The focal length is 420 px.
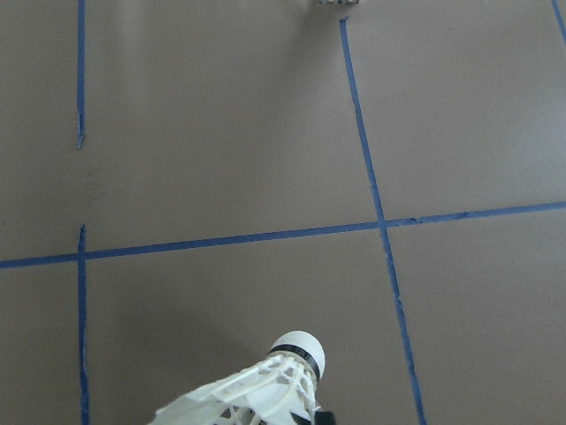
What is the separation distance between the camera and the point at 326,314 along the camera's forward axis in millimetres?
530

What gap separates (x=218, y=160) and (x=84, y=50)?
0.837ft

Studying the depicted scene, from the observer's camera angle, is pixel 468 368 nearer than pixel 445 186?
Yes

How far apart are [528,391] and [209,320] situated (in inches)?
16.26

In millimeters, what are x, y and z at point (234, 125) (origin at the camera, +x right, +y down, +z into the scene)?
(-67, -133, 587)

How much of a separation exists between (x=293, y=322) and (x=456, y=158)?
335 mm

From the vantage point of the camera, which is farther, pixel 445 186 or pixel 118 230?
pixel 445 186

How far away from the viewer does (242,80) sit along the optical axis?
0.607m

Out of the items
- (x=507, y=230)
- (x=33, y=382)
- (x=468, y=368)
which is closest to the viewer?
(x=33, y=382)

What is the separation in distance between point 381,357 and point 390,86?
38.9cm

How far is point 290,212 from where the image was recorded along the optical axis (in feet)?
1.842

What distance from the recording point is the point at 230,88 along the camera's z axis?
0.602m

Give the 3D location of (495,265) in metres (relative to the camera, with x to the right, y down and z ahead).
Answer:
(0.290, 0.062, 0.567)

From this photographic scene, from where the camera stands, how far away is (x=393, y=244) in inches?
22.13

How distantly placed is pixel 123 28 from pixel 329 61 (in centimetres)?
30.8

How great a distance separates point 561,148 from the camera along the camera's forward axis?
623mm

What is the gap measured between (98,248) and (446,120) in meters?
0.518

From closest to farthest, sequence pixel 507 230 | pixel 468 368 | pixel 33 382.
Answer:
pixel 33 382, pixel 468 368, pixel 507 230

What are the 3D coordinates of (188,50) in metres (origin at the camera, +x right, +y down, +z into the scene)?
(-0.138, -0.248, 0.611)

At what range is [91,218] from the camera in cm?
53.5

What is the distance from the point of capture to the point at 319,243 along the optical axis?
1.819 feet

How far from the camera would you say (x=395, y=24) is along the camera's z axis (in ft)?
2.146

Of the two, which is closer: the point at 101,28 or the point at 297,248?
the point at 297,248
